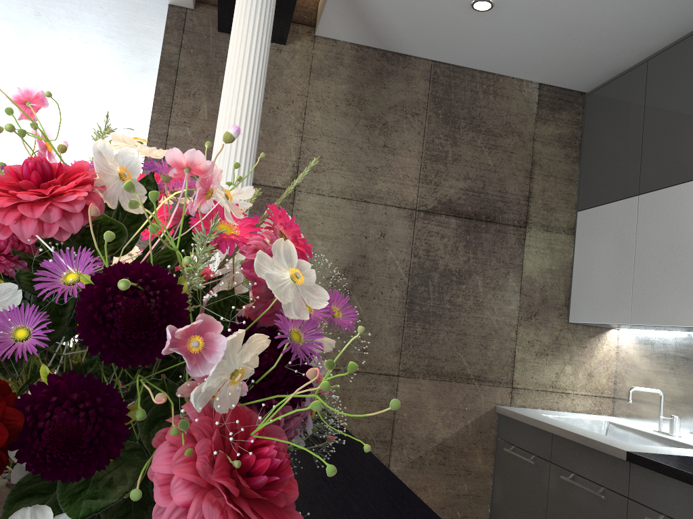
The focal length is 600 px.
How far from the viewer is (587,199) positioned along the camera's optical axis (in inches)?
149

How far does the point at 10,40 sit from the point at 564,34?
146 inches

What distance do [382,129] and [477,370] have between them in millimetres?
1587

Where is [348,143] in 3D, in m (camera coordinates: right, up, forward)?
(0.01, 0.70, 3.61)

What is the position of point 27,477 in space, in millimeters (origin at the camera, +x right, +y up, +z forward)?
(-239, -164, 450)

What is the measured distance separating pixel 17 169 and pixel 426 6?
3.03m

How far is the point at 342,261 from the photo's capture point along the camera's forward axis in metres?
3.55

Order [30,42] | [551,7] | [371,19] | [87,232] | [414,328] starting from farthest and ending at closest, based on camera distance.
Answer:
[30,42] > [414,328] > [371,19] > [551,7] > [87,232]

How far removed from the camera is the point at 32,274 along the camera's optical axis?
0.43 meters

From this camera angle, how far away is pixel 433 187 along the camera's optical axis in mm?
3703

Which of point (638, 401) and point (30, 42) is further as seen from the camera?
point (30, 42)

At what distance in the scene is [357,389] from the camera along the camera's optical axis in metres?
3.50

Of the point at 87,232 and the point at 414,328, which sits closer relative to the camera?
the point at 87,232

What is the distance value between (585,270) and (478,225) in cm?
71

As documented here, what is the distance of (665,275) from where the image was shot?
3028mm

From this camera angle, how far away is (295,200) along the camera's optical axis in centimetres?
352

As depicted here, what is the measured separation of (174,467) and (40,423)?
88 mm

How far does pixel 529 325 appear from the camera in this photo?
376 centimetres

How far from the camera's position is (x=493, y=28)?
3300mm

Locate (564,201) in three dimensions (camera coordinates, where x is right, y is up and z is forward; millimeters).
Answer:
(1412, 374, 3882)

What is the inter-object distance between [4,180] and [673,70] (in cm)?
349

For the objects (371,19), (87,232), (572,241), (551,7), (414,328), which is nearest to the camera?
(87,232)

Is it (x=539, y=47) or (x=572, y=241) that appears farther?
(x=572, y=241)
